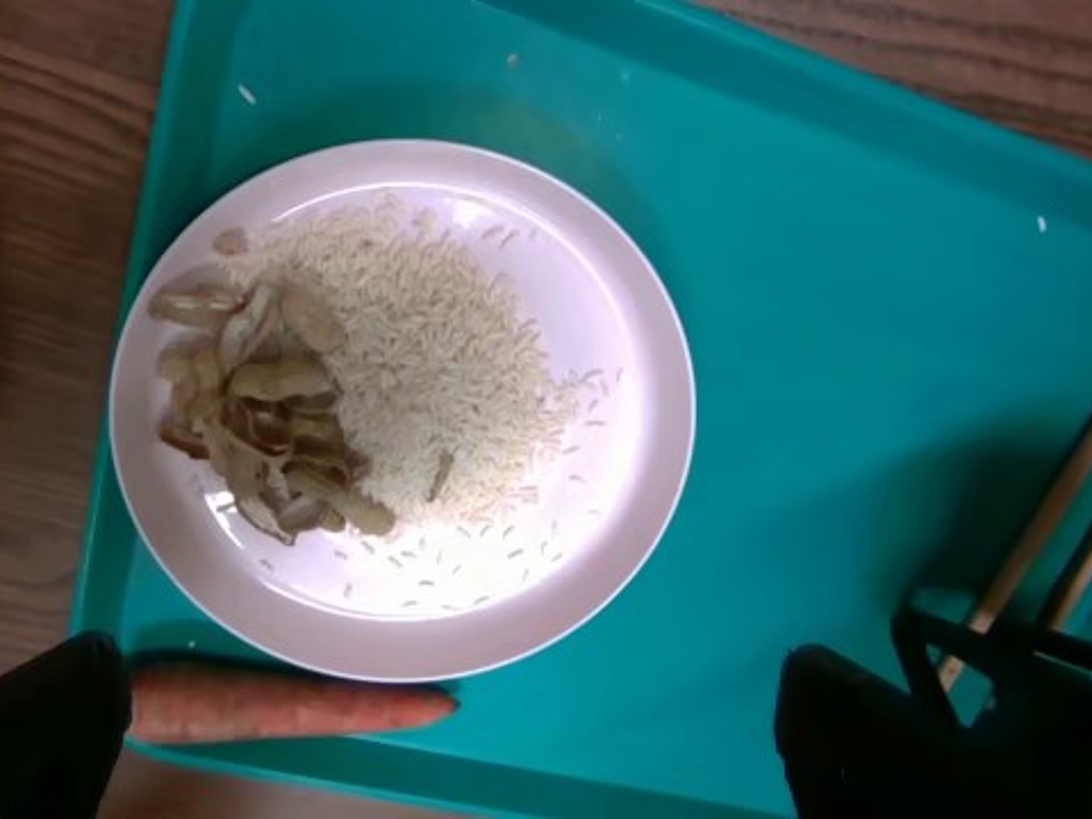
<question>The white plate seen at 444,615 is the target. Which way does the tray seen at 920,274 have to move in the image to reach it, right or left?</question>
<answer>left</answer>
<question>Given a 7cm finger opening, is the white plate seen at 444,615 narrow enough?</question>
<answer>nope</answer>
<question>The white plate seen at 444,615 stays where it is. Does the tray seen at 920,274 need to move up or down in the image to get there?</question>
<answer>down</answer>
